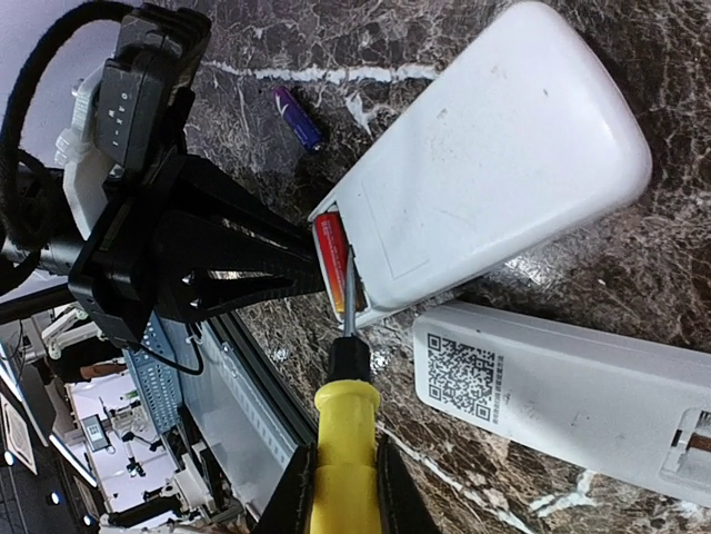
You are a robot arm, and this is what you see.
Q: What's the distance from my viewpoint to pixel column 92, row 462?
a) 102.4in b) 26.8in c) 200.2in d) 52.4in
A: a
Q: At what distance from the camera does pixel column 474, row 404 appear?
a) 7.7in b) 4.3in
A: b
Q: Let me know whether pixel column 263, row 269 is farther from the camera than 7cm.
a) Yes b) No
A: a
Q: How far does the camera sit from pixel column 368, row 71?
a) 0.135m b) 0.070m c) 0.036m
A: a
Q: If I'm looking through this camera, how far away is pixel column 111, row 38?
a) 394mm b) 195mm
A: a
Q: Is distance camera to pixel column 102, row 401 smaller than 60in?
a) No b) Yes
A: a
